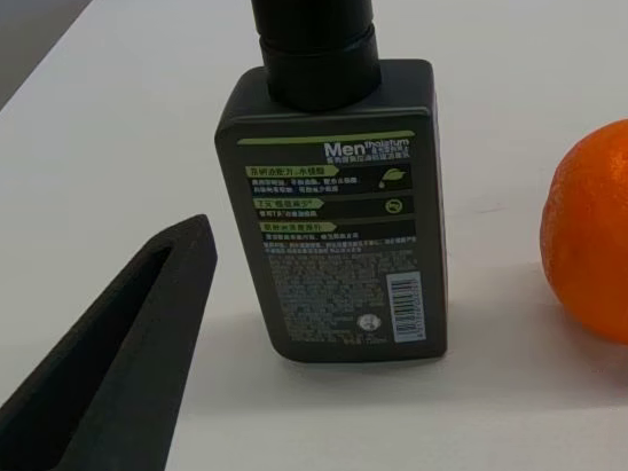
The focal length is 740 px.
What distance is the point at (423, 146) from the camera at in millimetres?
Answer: 211
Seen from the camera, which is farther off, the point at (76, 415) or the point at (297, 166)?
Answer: point at (297, 166)
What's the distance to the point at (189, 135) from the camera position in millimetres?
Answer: 423
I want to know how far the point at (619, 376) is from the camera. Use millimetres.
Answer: 244
